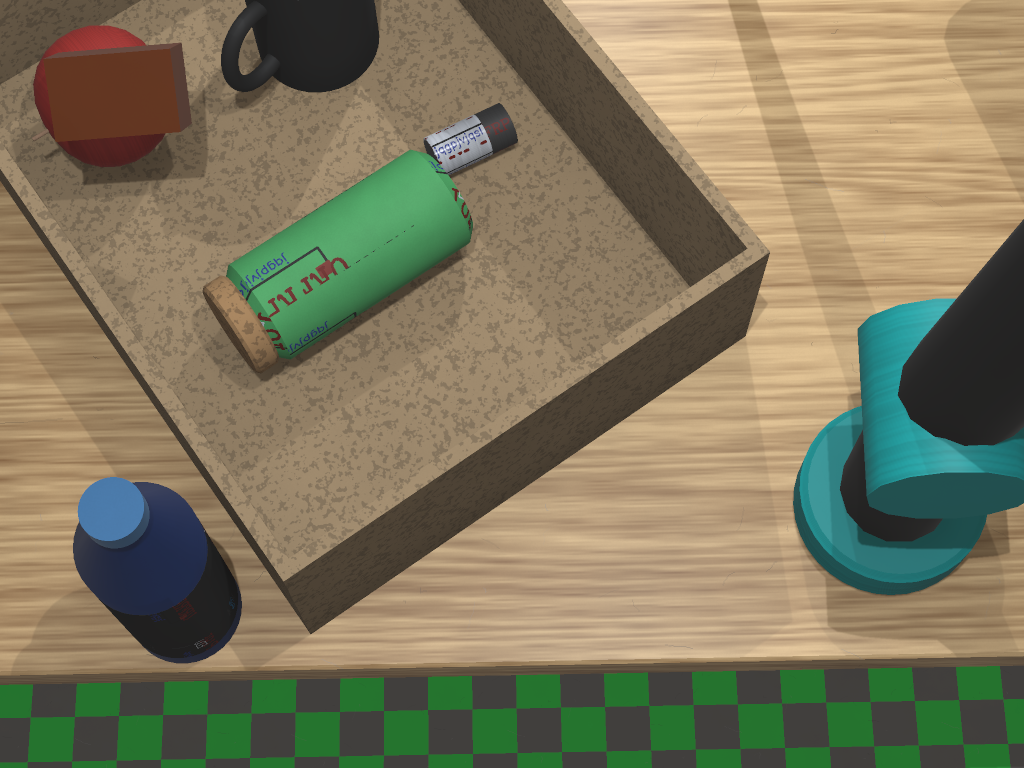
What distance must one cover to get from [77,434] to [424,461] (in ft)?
0.651

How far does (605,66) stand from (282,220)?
8.78 inches

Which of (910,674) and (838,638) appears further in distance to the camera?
(910,674)

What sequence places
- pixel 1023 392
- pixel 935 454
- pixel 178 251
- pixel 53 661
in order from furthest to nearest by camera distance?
pixel 178 251 → pixel 53 661 → pixel 935 454 → pixel 1023 392

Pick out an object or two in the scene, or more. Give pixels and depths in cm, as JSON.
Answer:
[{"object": "bottle", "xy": [156, 569], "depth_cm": 88.5}, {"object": "block", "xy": [118, 92], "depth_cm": 102.0}]

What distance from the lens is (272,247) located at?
1.043 metres

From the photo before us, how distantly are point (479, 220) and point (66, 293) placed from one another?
0.245 metres

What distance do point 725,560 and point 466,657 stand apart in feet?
0.500

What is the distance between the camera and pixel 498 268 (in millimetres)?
1101

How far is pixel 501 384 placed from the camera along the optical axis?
1076 mm

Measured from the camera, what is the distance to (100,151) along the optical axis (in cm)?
107.4

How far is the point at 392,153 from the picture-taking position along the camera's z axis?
3.697 ft

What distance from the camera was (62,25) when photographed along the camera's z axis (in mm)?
1135

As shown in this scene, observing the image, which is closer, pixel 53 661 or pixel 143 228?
pixel 53 661

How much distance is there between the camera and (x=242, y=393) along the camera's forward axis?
1076 mm

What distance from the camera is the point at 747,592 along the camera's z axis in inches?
40.82

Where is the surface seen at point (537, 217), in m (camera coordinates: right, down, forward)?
(0.015, -0.098, 1.112)

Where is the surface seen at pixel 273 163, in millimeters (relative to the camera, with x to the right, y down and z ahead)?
(-142, -131, 1125)
